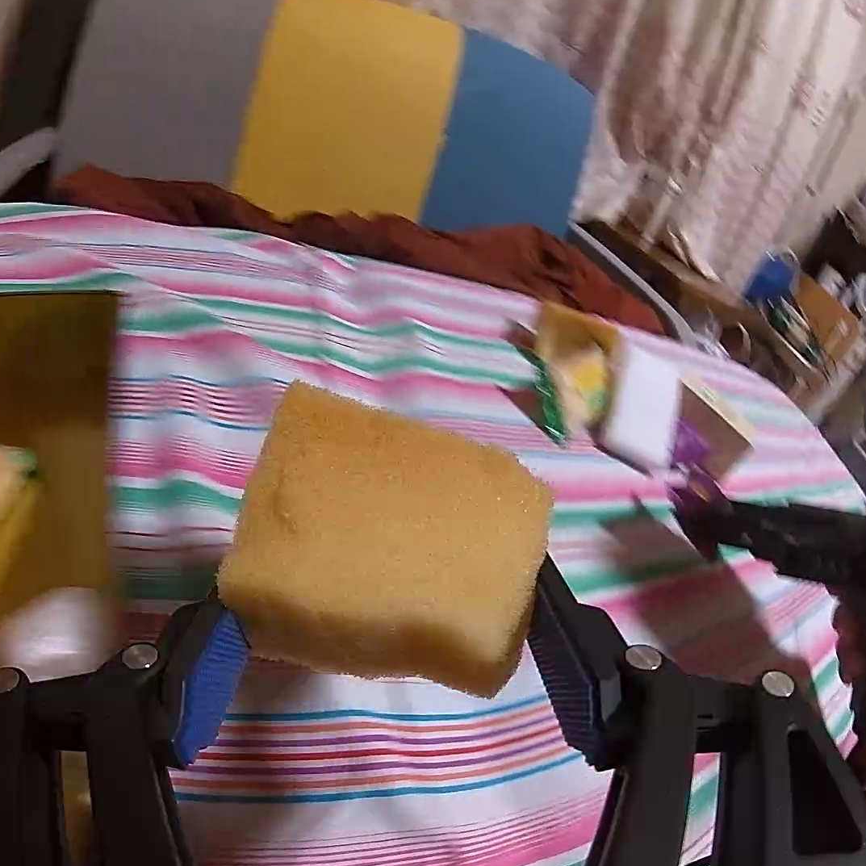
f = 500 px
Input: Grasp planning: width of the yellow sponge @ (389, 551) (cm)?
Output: Around 5.9 cm across.
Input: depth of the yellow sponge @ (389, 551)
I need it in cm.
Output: That's 9.0 cm.
